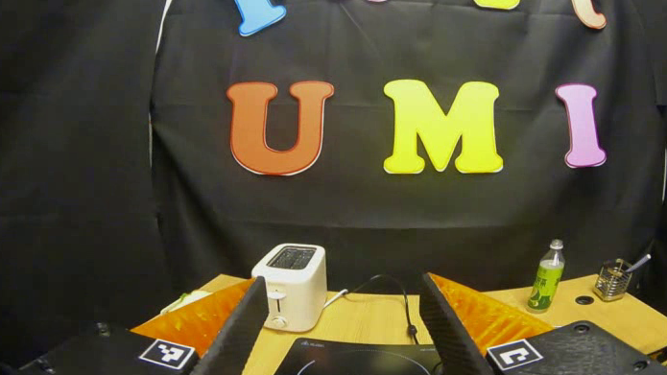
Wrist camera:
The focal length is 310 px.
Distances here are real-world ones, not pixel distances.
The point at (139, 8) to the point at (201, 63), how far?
34.7 centimeters

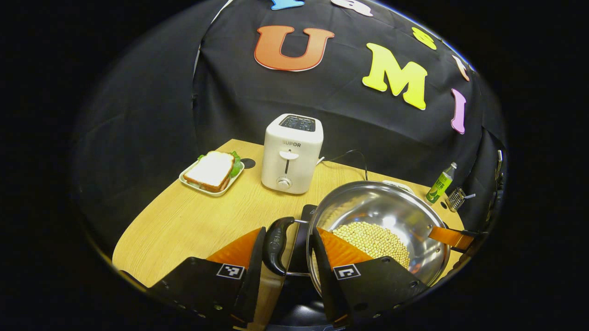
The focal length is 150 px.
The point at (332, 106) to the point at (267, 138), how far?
35.3 centimeters

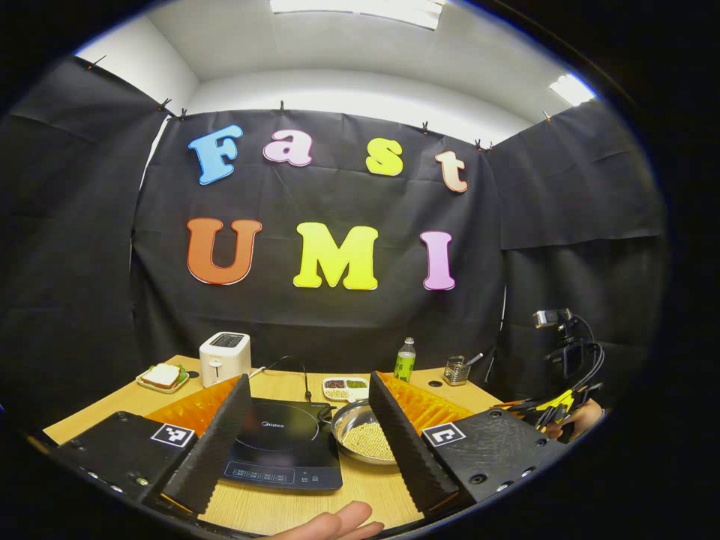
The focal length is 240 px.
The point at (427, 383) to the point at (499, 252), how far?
80.9 centimeters

